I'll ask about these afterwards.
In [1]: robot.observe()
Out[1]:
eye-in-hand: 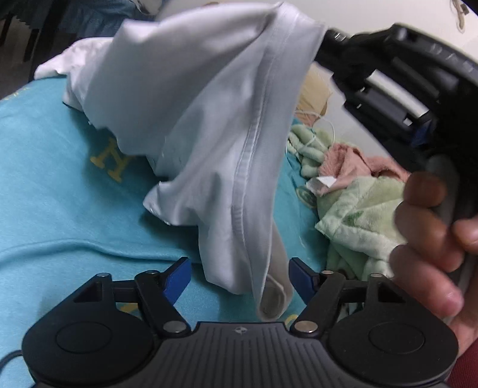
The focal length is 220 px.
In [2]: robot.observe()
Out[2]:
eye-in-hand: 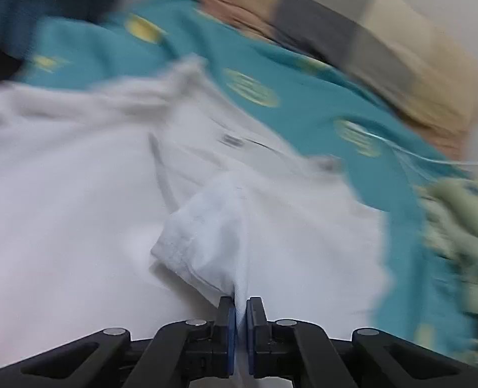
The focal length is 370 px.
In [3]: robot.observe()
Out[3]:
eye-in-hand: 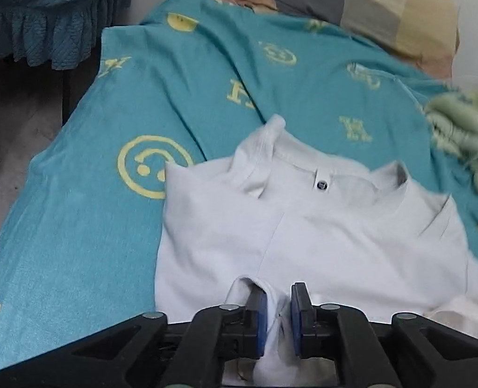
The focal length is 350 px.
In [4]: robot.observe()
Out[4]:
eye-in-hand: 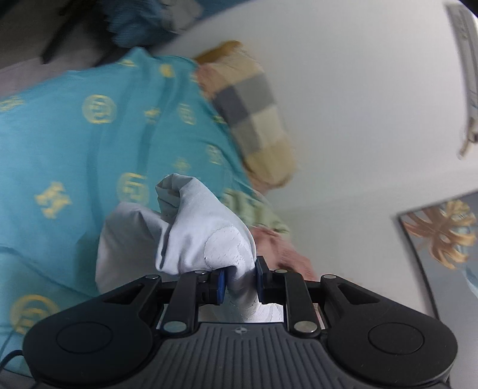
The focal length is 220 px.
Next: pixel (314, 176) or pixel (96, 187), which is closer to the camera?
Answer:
pixel (96, 187)
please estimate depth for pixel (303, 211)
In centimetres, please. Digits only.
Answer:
148.9
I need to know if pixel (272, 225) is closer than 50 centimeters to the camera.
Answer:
nope
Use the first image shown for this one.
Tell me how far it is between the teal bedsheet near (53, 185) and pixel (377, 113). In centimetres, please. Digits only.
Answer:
27.5
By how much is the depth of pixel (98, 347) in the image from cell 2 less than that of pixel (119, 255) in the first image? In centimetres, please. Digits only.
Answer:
8.7
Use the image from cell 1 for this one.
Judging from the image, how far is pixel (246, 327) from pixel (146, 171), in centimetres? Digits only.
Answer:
23.0
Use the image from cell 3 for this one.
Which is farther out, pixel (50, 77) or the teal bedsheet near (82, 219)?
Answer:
pixel (50, 77)
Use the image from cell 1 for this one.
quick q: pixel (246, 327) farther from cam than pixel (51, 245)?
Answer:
nope
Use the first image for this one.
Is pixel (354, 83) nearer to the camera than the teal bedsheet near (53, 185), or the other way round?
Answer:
pixel (354, 83)
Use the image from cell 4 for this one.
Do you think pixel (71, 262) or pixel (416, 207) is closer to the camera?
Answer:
pixel (71, 262)
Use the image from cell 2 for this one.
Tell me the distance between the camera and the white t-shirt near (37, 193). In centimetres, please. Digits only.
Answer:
21.5
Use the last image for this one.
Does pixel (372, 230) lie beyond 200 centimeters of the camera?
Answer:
nope
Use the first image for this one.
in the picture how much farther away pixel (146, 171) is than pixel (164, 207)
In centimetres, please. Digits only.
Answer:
6.1
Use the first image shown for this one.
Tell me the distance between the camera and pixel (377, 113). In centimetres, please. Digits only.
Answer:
13.4
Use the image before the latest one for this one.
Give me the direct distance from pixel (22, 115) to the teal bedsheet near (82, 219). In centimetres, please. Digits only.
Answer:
83.1
